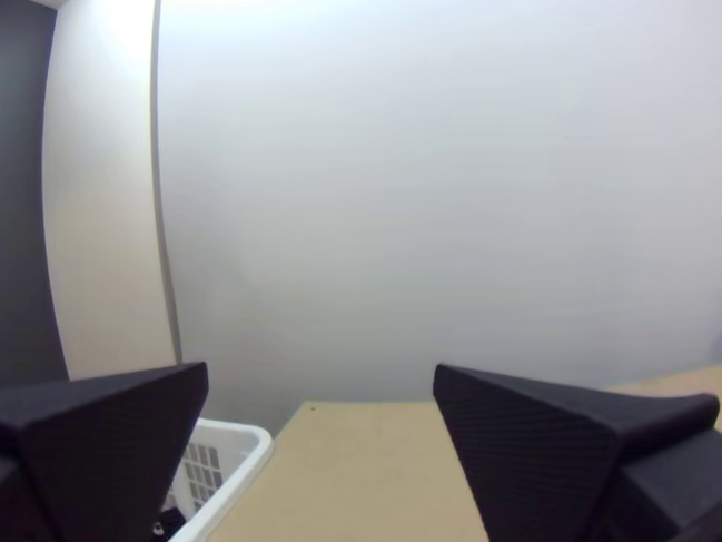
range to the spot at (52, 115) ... 856 mm.
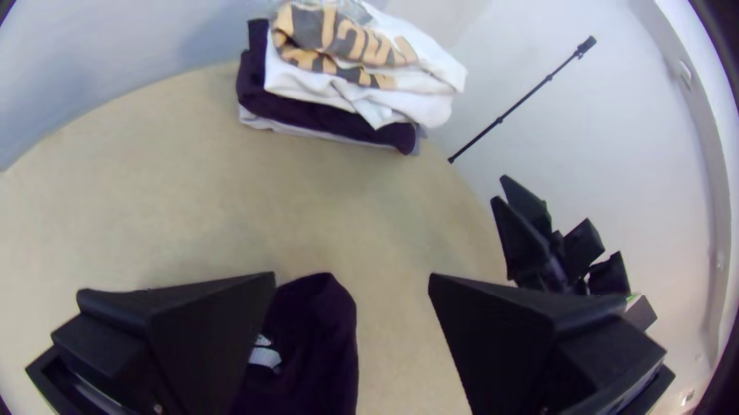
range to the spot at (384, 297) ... 319 mm.
